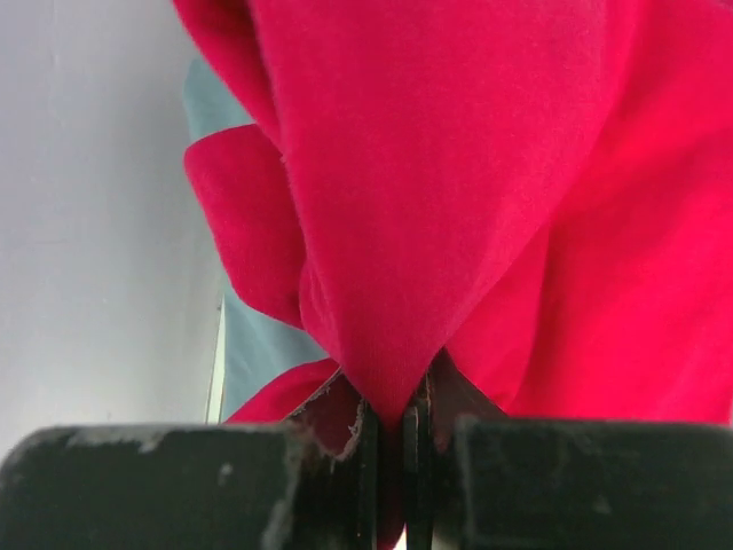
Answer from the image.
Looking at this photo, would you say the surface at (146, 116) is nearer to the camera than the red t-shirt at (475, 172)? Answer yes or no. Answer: No
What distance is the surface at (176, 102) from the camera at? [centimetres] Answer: 29.1 centimetres
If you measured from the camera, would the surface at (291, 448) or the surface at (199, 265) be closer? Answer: The surface at (291, 448)
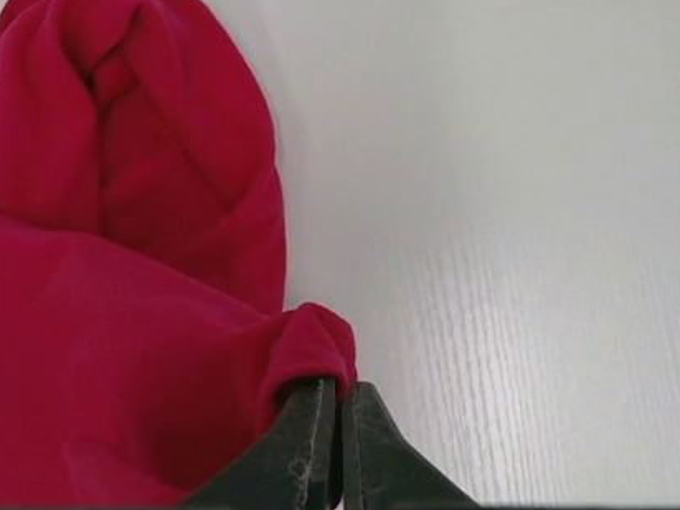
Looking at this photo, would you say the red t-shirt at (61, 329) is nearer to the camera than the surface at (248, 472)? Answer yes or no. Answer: No
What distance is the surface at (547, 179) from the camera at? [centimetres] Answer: 31.4 centimetres
